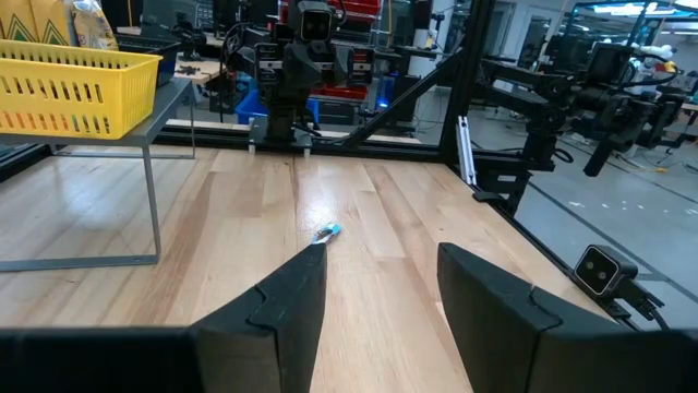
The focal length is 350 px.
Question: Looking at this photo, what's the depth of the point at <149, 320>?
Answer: I'd say 0.296 metres.

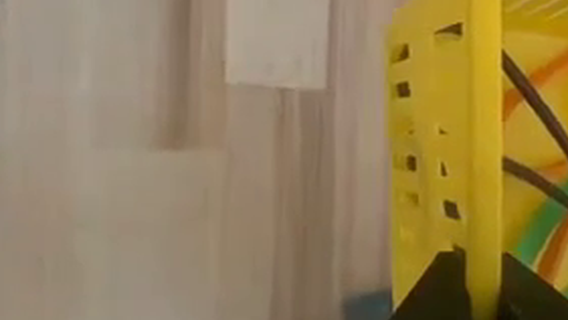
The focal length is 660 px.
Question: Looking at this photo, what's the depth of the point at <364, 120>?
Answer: I'd say 0.280 metres.

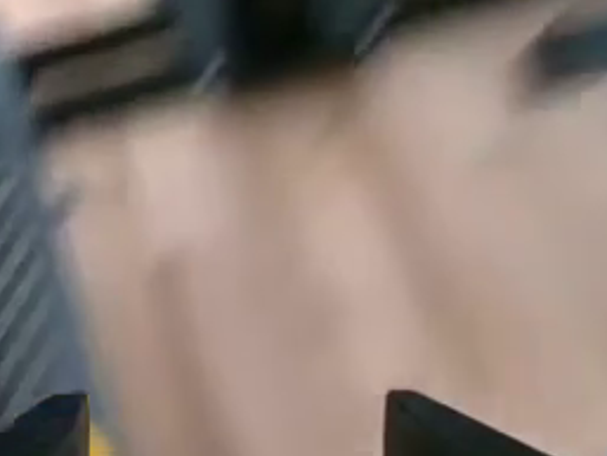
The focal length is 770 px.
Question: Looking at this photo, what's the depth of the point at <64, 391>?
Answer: I'd say 0.227 metres.

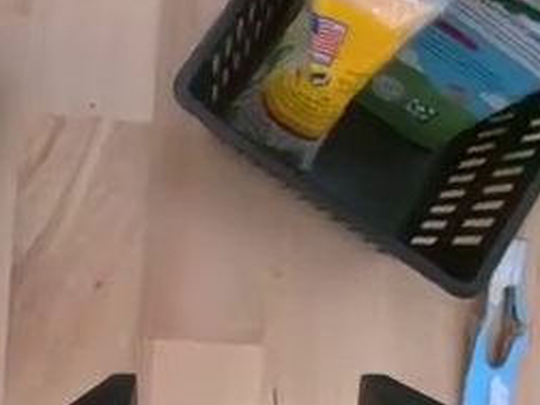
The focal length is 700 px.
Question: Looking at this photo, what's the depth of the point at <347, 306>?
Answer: I'd say 0.265 metres.

